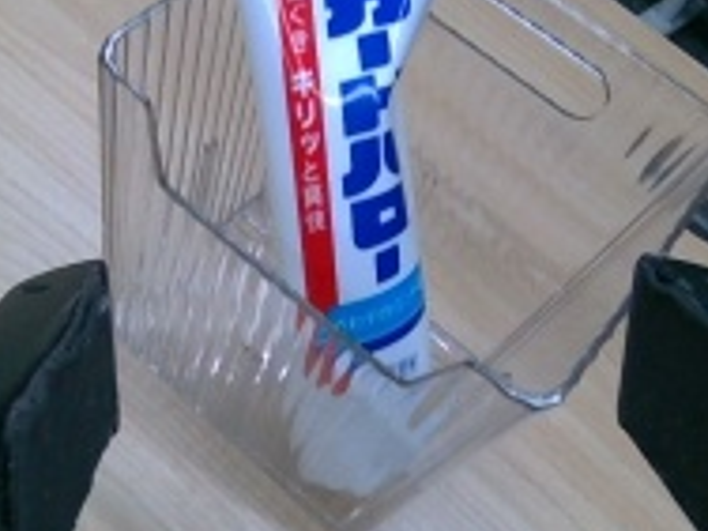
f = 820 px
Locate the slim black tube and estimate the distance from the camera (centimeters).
not in the image

Do you see a toothpaste tube anywhere? Answer yes or no.
yes

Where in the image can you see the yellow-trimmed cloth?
no yellow-trimmed cloth visible

how far is it pixel (160,378) to pixel (107,77)
Use centimeters. Roughly is fine. Leave out the unit.
10

